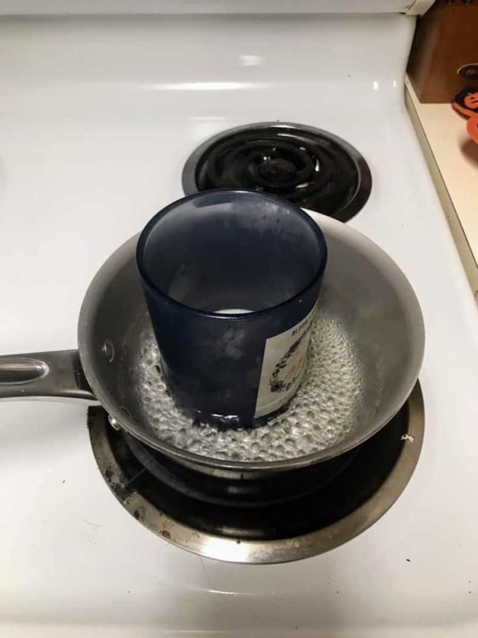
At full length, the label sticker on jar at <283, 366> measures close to seven centimetres.
